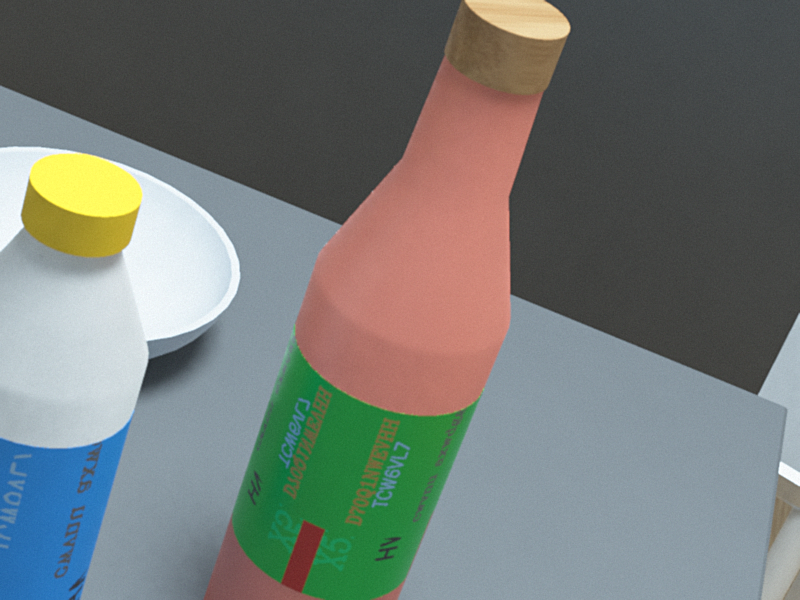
Q: The surface at [29, 475] or the surface at [591, 265], farther from camera?
Options: the surface at [29, 475] | the surface at [591, 265]
A: the surface at [591, 265]
Q: The bottle at [395, 335] or the surface at [210, 273], farther from camera?
Options: the surface at [210, 273] | the bottle at [395, 335]
A: the surface at [210, 273]
Q: The surface at [33, 28] or the surface at [245, 489], farther from camera?
Options: the surface at [33, 28] | the surface at [245, 489]
A: the surface at [33, 28]
Q: What's the depth to the surface at [359, 441]?
Options: 279 millimetres | 1062 millimetres | 544 millimetres | 143 millimetres
A: 544 millimetres
